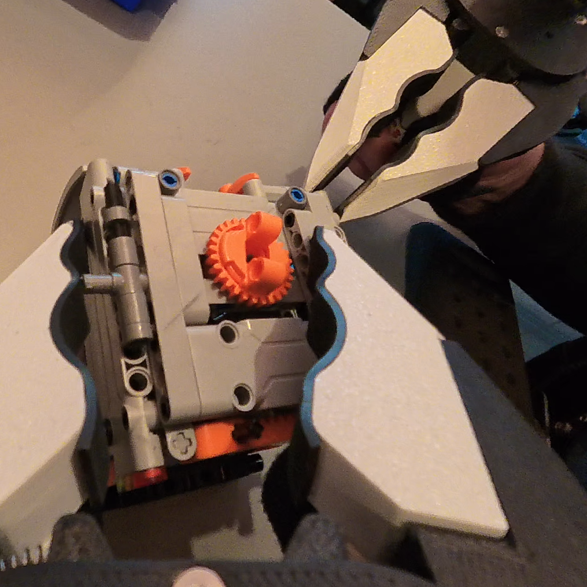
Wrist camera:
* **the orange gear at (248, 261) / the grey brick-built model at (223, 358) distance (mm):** 32
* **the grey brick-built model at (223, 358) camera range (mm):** 121
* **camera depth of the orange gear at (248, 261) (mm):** 138
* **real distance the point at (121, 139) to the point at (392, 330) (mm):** 226
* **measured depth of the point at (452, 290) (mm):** 359
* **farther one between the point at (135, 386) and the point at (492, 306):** point at (492, 306)
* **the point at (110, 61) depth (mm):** 281
